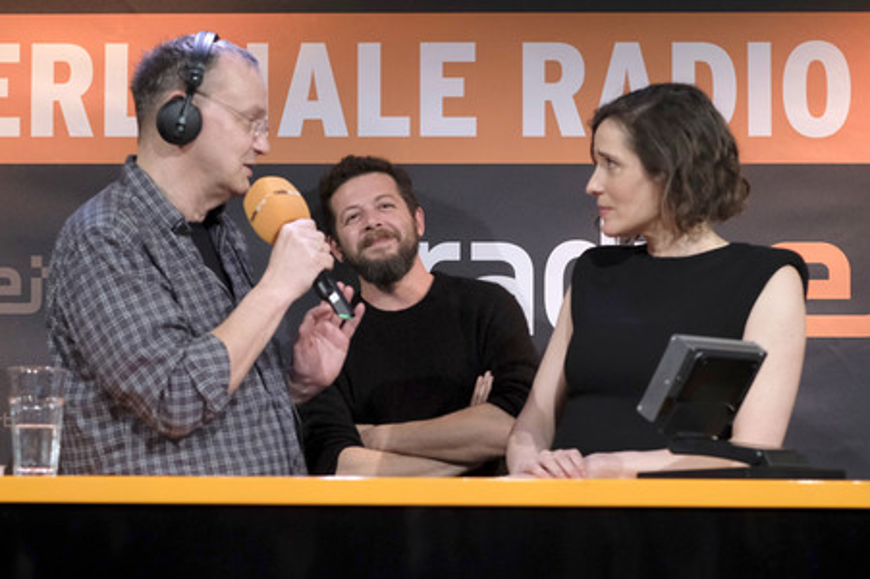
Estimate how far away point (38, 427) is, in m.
1.755
